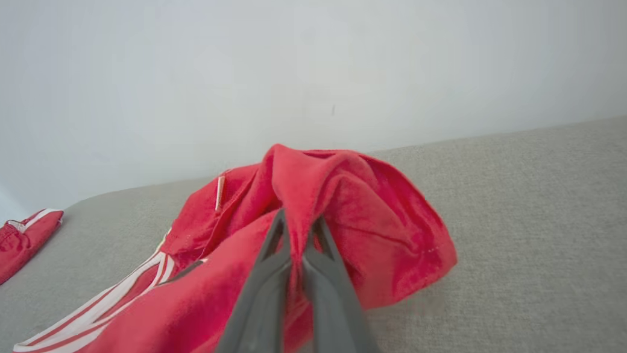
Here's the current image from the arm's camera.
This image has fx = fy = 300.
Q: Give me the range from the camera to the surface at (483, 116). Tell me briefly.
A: 471 millimetres, roughly.
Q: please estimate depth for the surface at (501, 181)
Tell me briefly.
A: 254 millimetres, roughly.
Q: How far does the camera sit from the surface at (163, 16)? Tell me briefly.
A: I'd estimate 486 millimetres.
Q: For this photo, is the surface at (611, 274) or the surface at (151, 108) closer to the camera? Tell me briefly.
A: The surface at (611, 274), by the look of it.
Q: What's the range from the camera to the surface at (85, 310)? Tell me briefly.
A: It's roughly 247 millimetres from the lens.
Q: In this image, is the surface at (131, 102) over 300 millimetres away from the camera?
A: yes
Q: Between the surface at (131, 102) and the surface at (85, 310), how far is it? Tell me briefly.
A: Roughly 475 millimetres.
